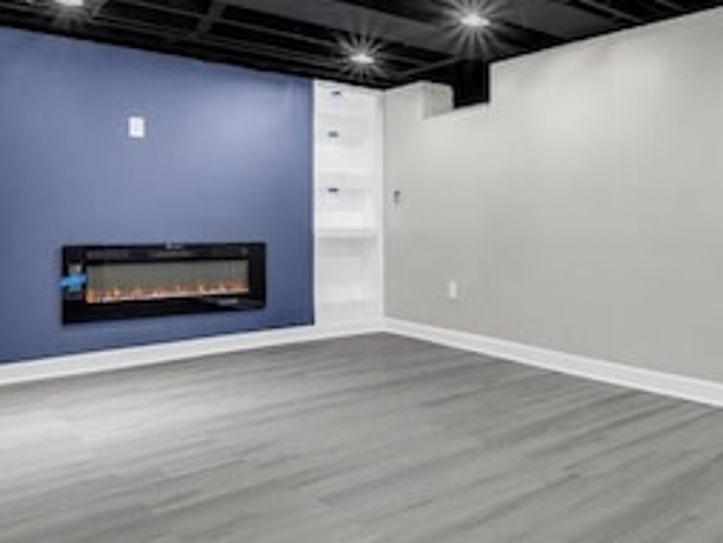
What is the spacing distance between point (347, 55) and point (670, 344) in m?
3.58

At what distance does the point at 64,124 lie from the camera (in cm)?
576

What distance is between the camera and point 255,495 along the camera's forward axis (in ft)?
9.90

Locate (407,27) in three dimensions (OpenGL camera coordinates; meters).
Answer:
(0.36, 1.76, -4.72)

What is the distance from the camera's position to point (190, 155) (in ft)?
20.5

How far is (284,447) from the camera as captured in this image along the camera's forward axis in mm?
3620

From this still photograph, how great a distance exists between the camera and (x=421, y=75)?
6250mm

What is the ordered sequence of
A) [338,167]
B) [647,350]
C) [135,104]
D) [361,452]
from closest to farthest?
[361,452] → [647,350] → [135,104] → [338,167]

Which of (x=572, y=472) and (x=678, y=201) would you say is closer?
(x=572, y=472)

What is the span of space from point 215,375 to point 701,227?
12.2 feet

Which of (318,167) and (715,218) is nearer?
(715,218)

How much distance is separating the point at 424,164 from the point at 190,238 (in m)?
2.09

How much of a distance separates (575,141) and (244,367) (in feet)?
10.3

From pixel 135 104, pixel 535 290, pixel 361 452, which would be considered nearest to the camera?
pixel 361 452

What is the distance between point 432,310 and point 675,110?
10.5 ft

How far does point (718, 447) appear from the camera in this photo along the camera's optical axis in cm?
291

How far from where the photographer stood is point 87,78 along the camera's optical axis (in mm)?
5792

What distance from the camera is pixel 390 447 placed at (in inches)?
136

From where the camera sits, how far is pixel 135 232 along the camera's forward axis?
20.0ft

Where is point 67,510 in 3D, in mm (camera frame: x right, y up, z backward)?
(-1044, -910, -3118)

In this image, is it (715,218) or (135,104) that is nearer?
(715,218)

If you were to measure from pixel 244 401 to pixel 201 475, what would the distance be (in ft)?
4.29

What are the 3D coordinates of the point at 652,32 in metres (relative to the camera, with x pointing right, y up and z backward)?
(1.91, 1.59, -3.92)
